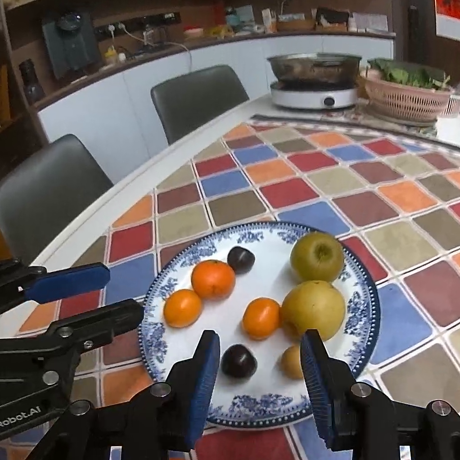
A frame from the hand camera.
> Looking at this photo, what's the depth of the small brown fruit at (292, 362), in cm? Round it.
19
